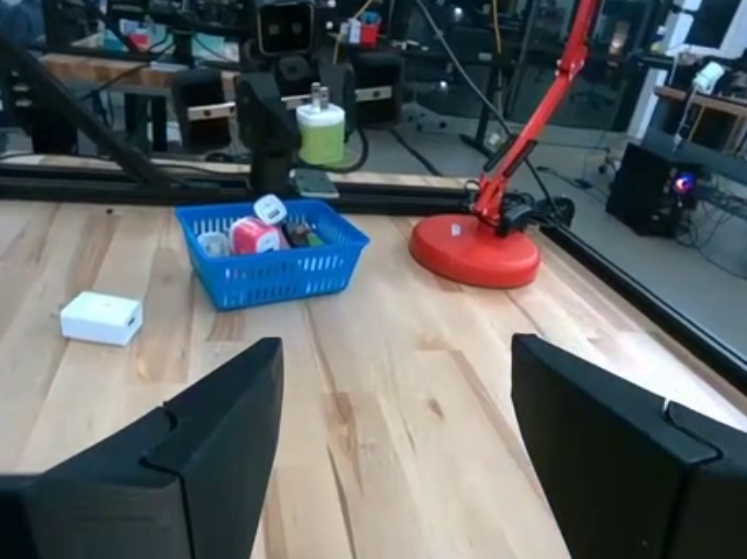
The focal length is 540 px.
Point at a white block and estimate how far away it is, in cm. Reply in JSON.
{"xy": [102, 318], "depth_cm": 39.1}
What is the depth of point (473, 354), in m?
0.450
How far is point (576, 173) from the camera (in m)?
4.143
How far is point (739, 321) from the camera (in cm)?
238.2
